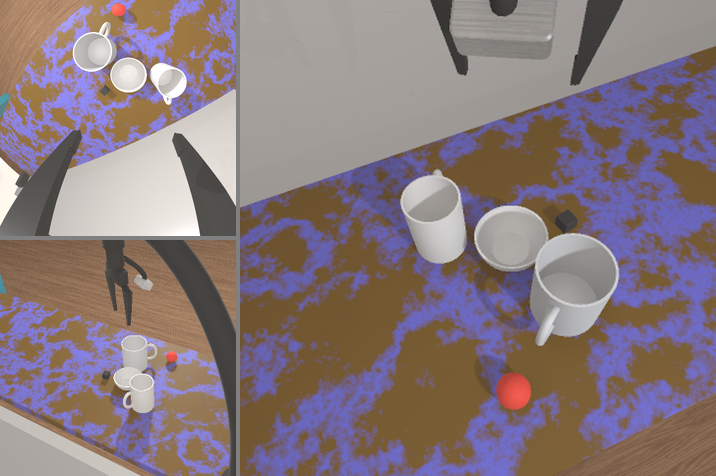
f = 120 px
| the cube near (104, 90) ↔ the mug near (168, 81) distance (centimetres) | 20.1 |
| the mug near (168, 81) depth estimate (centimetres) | 34.2 |
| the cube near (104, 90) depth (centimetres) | 35.9 |
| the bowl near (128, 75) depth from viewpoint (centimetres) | 34.5 |
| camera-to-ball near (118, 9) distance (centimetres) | 21.9 |
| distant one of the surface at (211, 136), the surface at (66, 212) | surface at (66, 212) |
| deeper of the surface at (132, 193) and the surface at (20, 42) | surface at (20, 42) |
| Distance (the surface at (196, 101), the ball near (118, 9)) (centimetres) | 39.3 |
